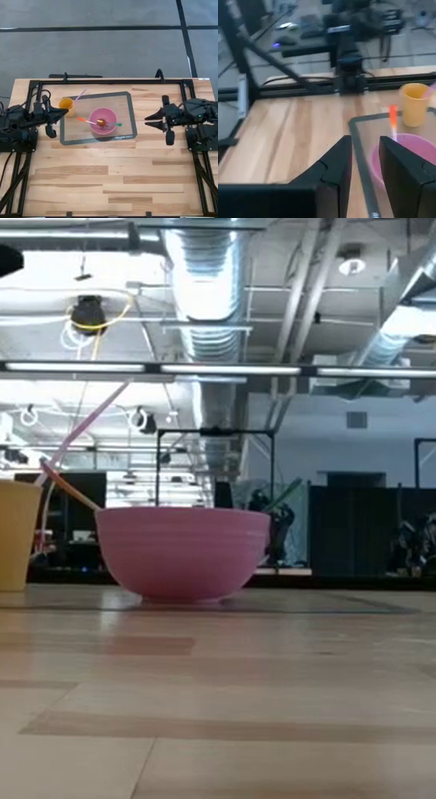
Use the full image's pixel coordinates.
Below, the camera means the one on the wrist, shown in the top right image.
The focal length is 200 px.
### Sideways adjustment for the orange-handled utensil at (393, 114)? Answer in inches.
Right by 3.7 in

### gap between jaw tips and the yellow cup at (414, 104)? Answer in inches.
17.1 in

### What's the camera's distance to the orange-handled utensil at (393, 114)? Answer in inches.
17.9 in

